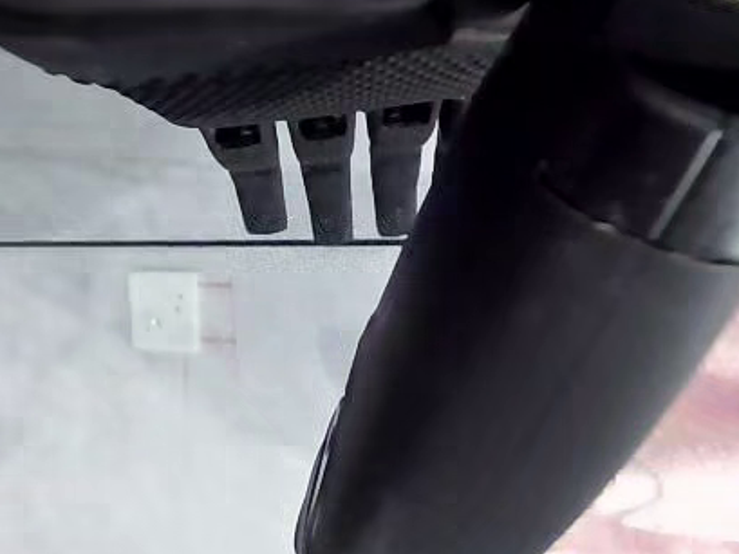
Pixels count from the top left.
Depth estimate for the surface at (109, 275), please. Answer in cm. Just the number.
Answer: 59.2
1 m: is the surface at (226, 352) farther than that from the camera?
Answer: no
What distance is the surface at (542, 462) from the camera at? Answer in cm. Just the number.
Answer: 6.1
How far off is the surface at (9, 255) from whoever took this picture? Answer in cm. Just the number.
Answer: 64.4
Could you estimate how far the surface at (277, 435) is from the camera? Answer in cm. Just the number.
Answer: 53.3
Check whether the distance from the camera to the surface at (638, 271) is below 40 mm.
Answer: no
